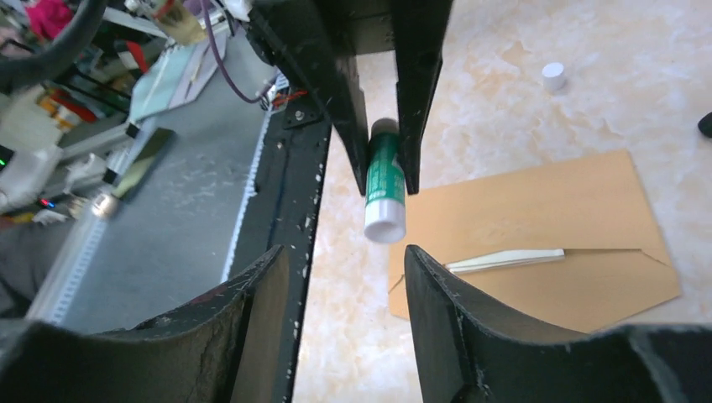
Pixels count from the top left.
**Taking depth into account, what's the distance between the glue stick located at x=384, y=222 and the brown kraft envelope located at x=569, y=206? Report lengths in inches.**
8.9 inches or so.

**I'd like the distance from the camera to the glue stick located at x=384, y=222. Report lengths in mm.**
Close to 161 millimeters.

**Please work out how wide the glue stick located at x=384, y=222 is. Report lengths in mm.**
18 millimeters wide.

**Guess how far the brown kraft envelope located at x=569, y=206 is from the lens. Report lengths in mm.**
308 millimeters.

